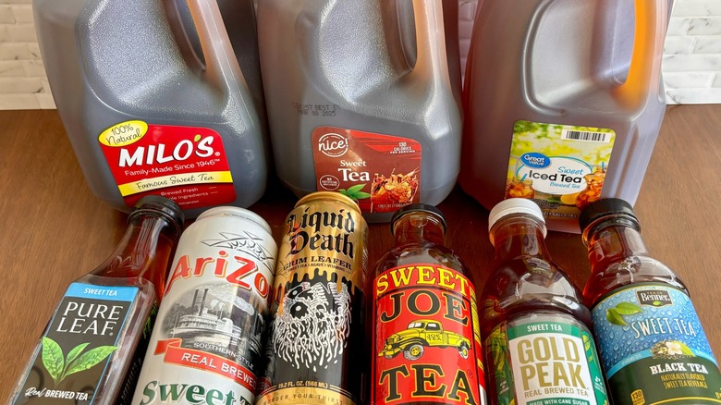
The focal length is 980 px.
From the camera's point of view, is the truck graphic on label at (423, 340) more than 38 centimetres away? Reply YES or NO.
YES.
In terms of distance from the camera, does the point at (409, 328) exceed the yellow label accent at (174, 181)? Reply YES or NO.
NO.
Work out how far the white bottle cap at (515, 209) is from the camera's viewpoint. I need it in centimetres.
73.3 centimetres.
What is the depth value of the point at (644, 6), in centimetres?
69.0 centimetres.
